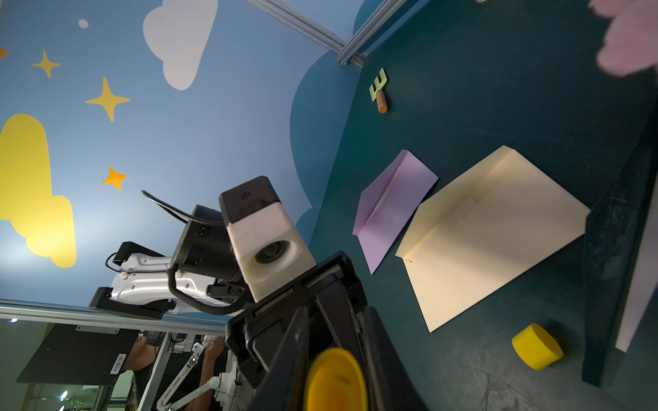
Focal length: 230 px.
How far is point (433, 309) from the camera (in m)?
0.317
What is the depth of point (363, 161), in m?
0.625
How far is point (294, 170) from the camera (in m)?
0.800
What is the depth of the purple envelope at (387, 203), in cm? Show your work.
Actual size ≈ 21.3 cm
Edges: (360, 243), (418, 159)
Size in pixels = √((418 − 360)² + (243 − 159)²) = 102 px
Distance = focal length × actual size ÷ size in pixels = 230 × 21.3 ÷ 102 = 48.0 cm
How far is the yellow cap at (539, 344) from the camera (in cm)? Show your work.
Actual size ≈ 3.1 cm
Edges: (522, 359), (551, 336)
Size in pixels = √((551 − 522)² + (359 − 336)²) = 37 px
Distance = focal length × actual size ÷ size in pixels = 230 × 3.1 ÷ 37 = 19.3 cm
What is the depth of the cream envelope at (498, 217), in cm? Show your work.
Actual size ≈ 21.4 cm
Edges: (409, 276), (554, 182)
Size in pixels = √((554 − 409)² + (276 − 182)²) = 173 px
Distance = focal length × actual size ÷ size in pixels = 230 × 21.4 ÷ 173 = 28.5 cm
